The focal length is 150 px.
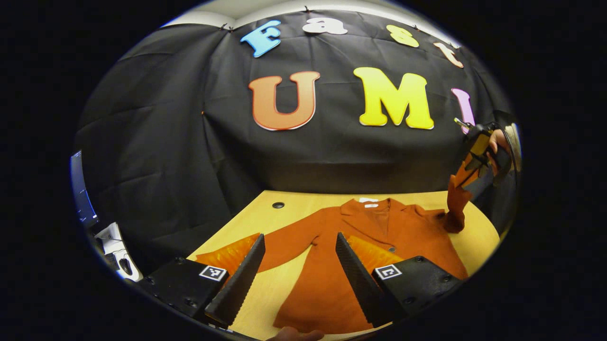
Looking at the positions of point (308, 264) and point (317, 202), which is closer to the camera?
point (308, 264)

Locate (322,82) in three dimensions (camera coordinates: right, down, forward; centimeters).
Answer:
(8.1, -41.6, 49.8)

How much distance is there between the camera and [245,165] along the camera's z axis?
69.8cm

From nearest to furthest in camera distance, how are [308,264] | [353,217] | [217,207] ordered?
[308,264] → [353,217] → [217,207]

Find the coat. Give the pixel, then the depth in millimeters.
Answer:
(335, 278), 251 millimeters

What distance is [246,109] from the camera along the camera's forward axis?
1.871 ft

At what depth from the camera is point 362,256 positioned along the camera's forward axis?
92 mm

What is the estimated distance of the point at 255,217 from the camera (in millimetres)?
529

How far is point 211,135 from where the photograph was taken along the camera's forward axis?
23.81 inches

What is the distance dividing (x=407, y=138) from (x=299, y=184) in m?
0.526

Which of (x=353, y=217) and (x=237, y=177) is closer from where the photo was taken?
(x=353, y=217)

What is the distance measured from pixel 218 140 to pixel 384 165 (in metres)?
0.748

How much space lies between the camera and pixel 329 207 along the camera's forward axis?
0.572 m

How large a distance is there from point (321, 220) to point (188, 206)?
607mm

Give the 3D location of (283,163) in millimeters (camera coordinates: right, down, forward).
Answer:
(-80, -52, 634)

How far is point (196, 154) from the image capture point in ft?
1.876

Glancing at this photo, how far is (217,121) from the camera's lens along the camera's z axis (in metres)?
0.579

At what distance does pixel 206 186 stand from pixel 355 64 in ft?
3.021
